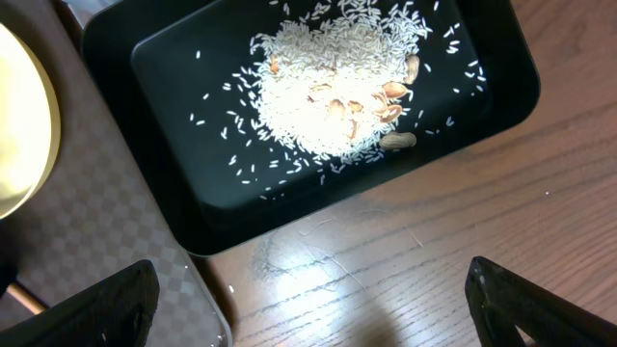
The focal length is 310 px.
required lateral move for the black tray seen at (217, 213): Left
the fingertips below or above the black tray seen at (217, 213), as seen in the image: Below
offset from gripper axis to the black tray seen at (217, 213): Left by 8 centimetres; down by 7 centimetres
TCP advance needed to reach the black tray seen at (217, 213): 16 centimetres
